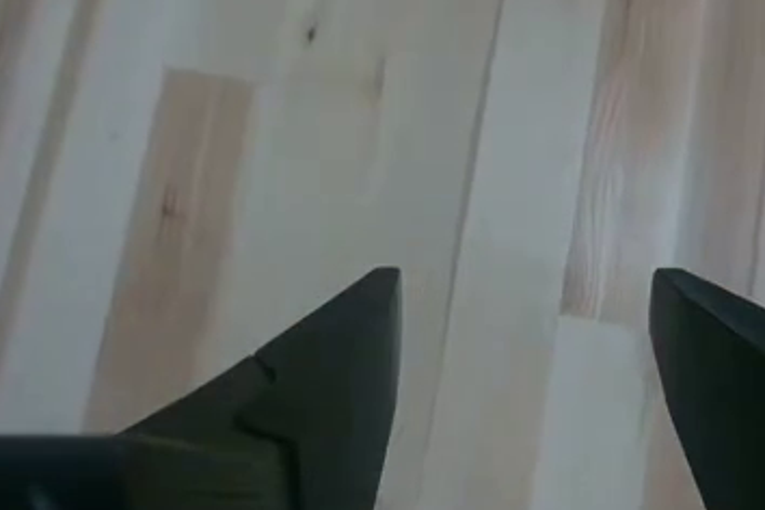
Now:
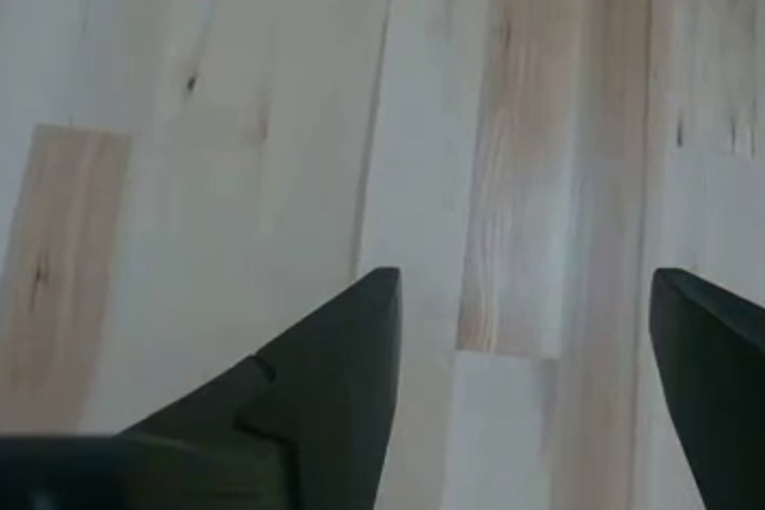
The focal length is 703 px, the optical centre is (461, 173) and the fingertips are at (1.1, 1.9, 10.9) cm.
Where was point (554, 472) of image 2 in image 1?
[653, 446]
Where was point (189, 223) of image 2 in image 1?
[304, 171]
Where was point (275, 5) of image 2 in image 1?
out of view
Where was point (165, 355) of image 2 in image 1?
[278, 297]
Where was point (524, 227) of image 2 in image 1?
[636, 193]
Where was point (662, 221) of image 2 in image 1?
out of view
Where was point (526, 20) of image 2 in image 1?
out of view
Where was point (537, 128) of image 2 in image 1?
[655, 92]
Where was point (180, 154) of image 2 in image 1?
[299, 103]
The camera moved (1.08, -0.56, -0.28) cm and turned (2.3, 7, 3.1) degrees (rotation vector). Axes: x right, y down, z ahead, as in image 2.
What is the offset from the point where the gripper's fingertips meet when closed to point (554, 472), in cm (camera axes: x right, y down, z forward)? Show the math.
Match in image 1: (653, 446)
Lens distortion: small
Corrected for the turn = (653, 446) rotated by (-2.3, -7, -3.1) degrees = (581, 463)
Disparity in x = 581 - 554 = 27 px
Pixels from centre = 581 - 461 = 120 px
Depth = (focal length * move right - pixels from centre * move ahead) / disparity = (703 * 1.08 - 120 * (-0.28)) / 27 = (759.24 - (-33.6)) / 27 = 792.84 / 27 = 29.4 cm
Right of the camera = (x - centre x) * depth / focal length = (554 - 461) * 29.4 / 703 = 3.9 cm
Down from the camera = (y - centre y) * depth / focal length = (472 - 173) * 29.4 / 703 = 12.5 cm
Offset = (right, down, depth) - fingertips = (3.9, 12.5, 29.4) - (1.1, 1.9, 10.9) = (2.8, 10.6, 18.5) cm
If I closed now, would that point be between the fingertips? no
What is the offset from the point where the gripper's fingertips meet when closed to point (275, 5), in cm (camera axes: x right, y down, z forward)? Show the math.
Match in image 1: out of view, so can't triangulate
Estimated depth ≈ 30.2 cm
Right of the camera = (x - centre x) * depth / focal length = (275 - 461) * 30.2 / 703 = -8.0 cm
Down from the camera = (y - centre y) * depth / focal length = (5 - 173) * 30.2 / 703 = -7.2 cm
Offset = (right, down, depth) - fingertips = (-8.0, -7.2, 30.2) - (1.1, 1.9, 10.9) = (-9.1, -9.1, 19.3) cm
If I closed now, would that point be between the fingertips? no
